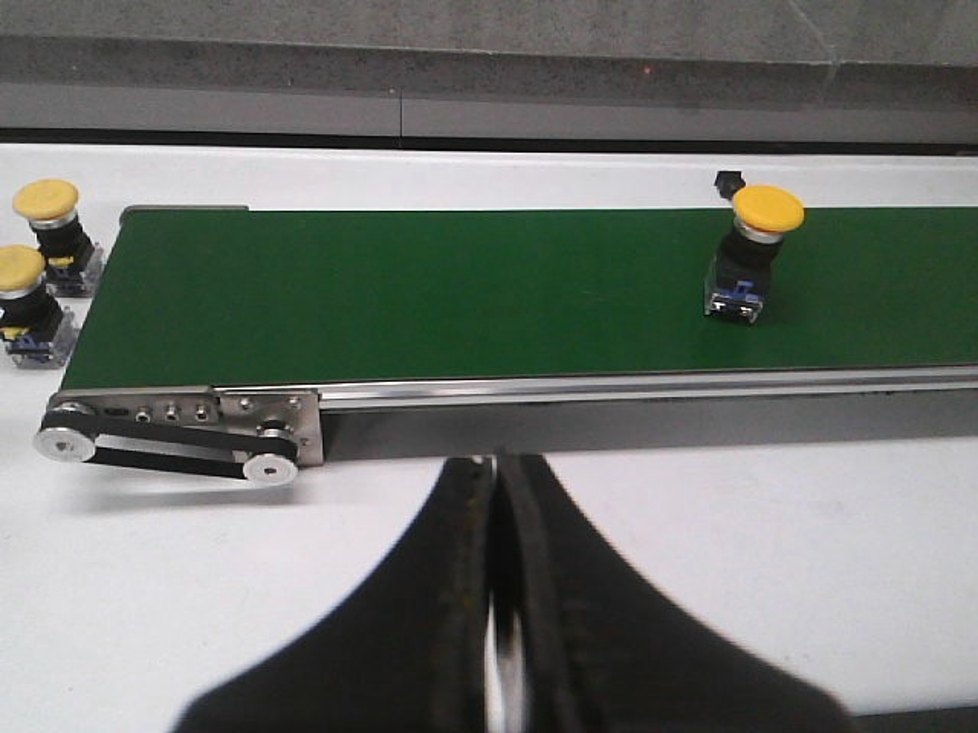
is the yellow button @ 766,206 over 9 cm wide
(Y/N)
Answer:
N
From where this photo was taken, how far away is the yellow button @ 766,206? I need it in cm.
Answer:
41.9 cm
